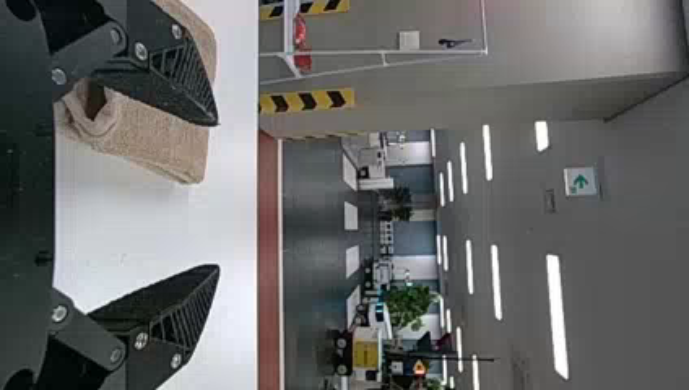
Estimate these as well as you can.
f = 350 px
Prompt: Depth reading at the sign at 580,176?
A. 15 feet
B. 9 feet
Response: B

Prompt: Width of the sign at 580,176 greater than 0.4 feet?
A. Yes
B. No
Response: A

